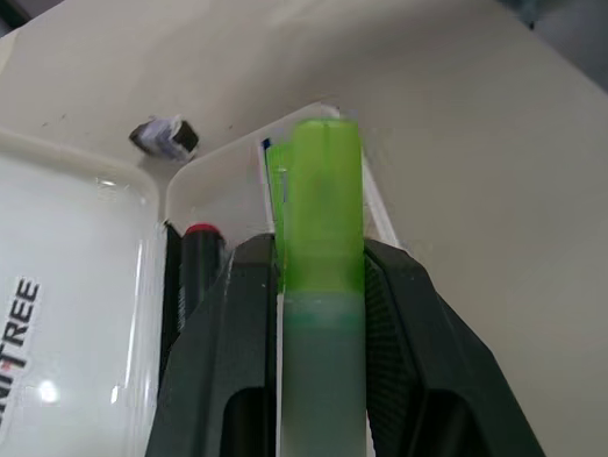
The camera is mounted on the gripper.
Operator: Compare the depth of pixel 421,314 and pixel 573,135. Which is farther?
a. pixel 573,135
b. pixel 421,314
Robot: a
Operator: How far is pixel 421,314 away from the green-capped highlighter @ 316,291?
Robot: 2.0 cm.
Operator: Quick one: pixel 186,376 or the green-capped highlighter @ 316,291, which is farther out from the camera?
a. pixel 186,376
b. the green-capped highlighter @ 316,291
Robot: b
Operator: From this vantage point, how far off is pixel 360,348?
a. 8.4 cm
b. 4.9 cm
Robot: a
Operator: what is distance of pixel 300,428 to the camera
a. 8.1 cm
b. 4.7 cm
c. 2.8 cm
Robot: a
